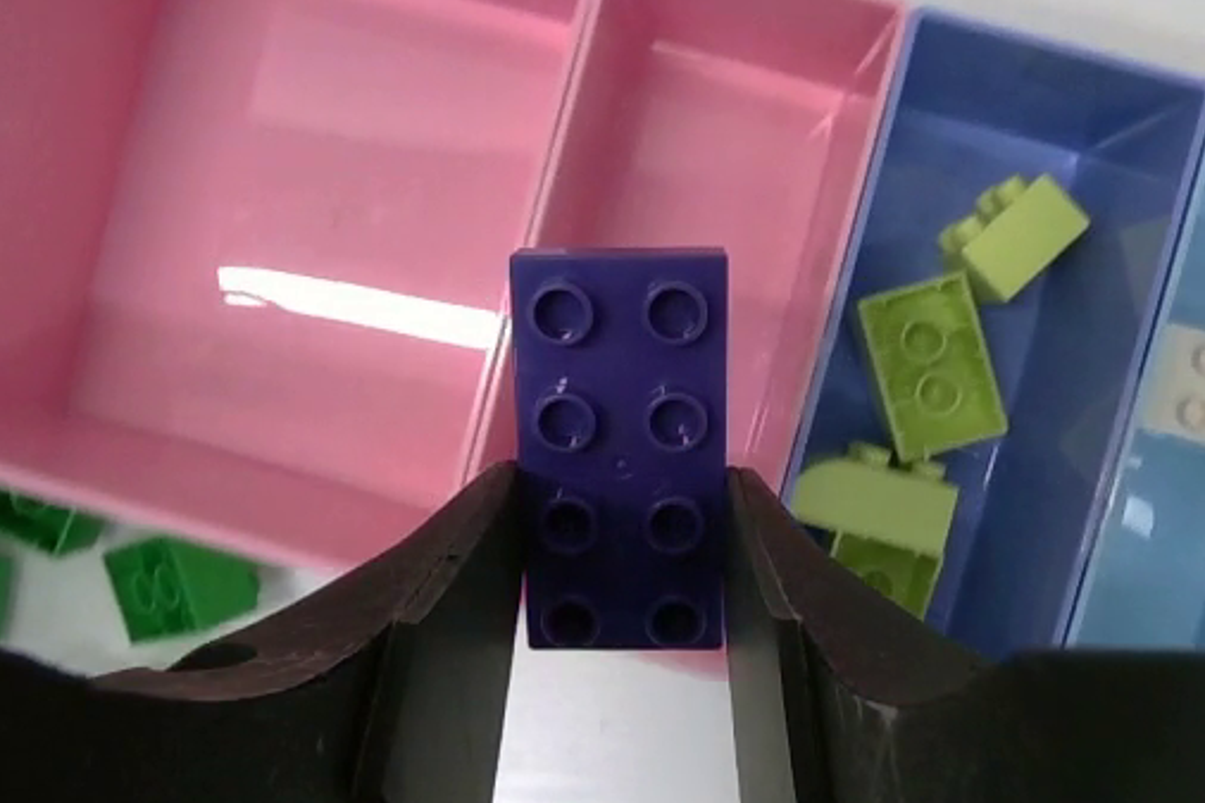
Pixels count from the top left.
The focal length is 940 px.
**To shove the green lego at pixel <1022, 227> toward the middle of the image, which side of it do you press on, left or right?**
right

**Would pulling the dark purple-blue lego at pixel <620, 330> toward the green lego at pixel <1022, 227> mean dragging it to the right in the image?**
yes

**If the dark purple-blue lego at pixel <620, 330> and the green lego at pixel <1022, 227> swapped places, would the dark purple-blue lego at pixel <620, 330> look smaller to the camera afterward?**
yes

